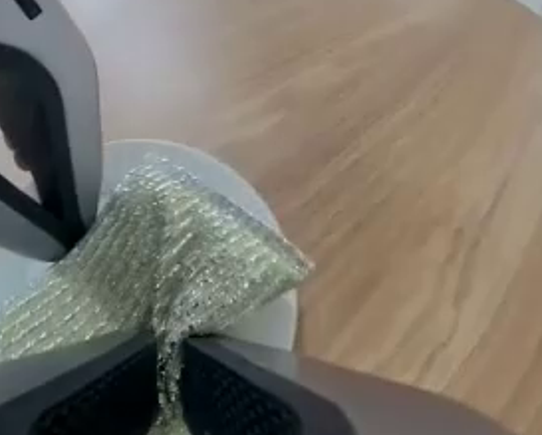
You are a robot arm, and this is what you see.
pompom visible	no
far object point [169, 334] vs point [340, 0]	point [340, 0]
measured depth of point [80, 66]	9 cm
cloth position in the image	[175, 251]
